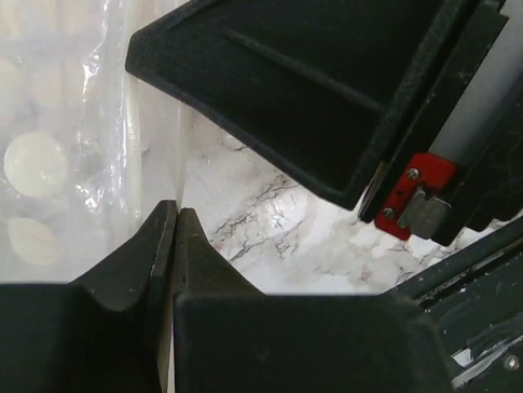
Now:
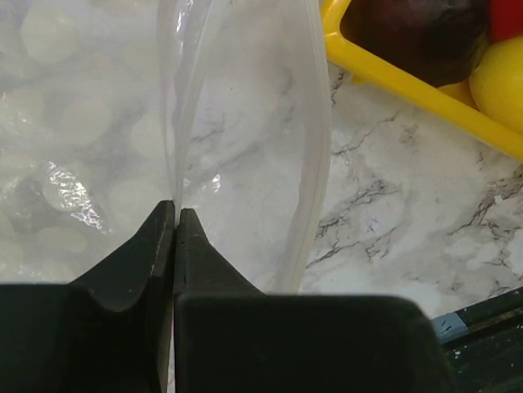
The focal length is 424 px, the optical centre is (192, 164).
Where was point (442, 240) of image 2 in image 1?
[347, 230]
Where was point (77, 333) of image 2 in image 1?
on the gripper
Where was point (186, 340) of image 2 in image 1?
on the gripper
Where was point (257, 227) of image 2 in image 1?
hidden
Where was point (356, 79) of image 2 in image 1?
hidden
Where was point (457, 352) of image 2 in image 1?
hidden
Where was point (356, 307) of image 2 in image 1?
on the gripper
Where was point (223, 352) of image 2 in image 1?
on the gripper
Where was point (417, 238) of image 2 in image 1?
[324, 230]
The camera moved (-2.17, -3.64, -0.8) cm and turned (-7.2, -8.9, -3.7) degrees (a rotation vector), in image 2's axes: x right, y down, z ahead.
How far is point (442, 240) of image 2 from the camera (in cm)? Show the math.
Same point in image 1: (347, 230)
Lens distortion: small
Corrected for the turn = (347, 230) rotated by (7.2, 8.9, 3.7) degrees = (421, 192)
Shift in y = 192 − 240 = -48 px
Pixels from centre = 192 − 164 = 28 px
Depth = (focal length × move down − pixels from centre × move ahead) / shift = (424 × (-3.64) − 28 × (-0.8)) / (-48) = (-1543.36 − (-22.4)) / (-48) = -1520.96 / (-48) = 31.7 cm
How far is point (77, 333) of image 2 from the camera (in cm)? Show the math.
Same point in image 1: it moves with the camera, so can't triangulate
Depth by eye ≈ 3.9 cm
